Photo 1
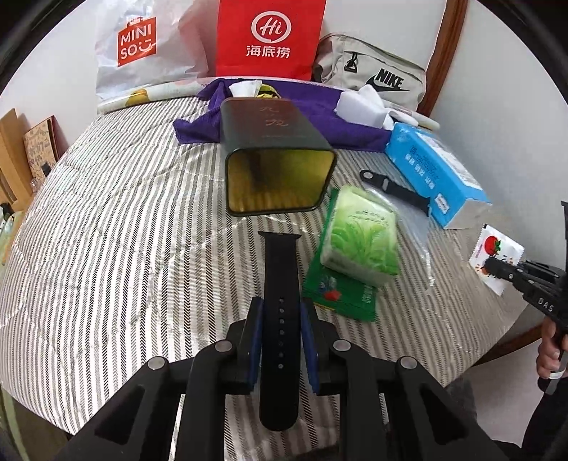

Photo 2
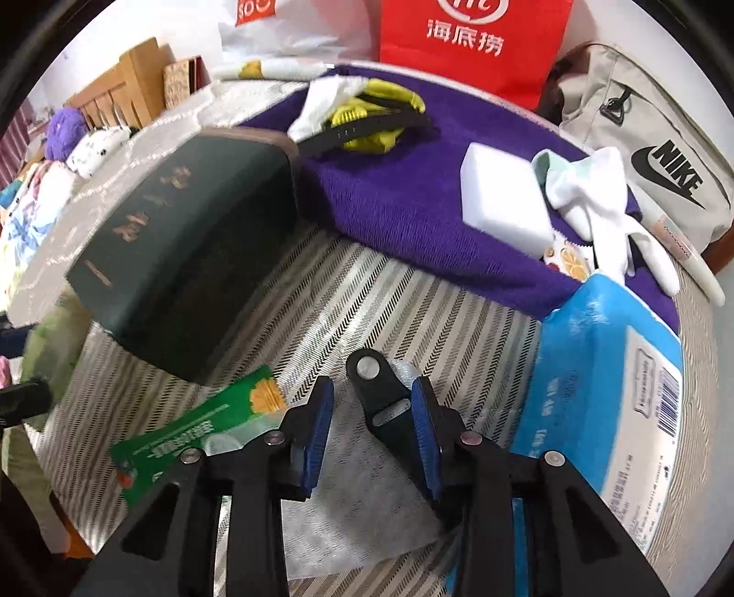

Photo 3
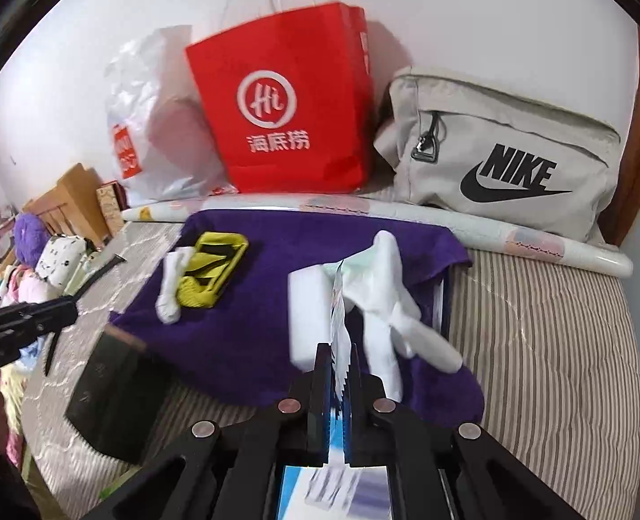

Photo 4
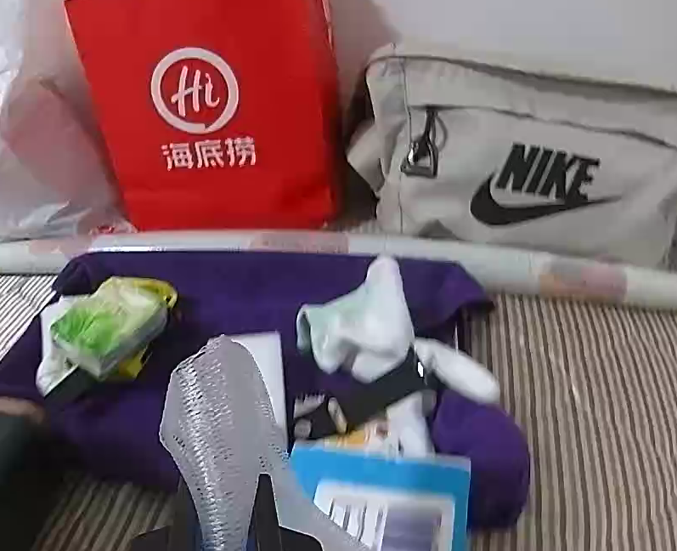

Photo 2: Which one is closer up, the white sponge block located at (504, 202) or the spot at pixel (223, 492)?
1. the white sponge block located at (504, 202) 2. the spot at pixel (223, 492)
2

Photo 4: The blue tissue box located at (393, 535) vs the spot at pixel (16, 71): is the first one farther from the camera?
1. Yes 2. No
2

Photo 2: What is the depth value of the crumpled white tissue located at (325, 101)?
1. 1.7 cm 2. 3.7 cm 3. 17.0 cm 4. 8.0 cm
3

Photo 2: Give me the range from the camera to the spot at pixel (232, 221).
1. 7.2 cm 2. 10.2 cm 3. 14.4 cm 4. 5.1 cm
2

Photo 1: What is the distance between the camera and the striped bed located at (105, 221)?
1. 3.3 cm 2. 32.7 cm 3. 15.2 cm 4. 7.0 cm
3

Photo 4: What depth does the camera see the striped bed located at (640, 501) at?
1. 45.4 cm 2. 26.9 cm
2

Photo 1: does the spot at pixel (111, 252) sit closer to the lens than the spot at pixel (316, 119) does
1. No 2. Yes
2

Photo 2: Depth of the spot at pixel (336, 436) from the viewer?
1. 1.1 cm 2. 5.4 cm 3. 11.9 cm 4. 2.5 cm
3

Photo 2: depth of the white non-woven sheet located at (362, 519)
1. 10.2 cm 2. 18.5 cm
1

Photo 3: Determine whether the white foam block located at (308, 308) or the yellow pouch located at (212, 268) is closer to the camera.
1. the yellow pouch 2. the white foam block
2

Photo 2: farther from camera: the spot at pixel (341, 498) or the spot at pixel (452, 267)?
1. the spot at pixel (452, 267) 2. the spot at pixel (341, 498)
1

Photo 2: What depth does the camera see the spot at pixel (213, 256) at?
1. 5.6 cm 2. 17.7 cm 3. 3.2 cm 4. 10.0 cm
4

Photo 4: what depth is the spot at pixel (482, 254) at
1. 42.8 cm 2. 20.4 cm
1

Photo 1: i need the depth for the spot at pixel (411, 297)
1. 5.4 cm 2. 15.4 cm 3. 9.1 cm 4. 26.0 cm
2

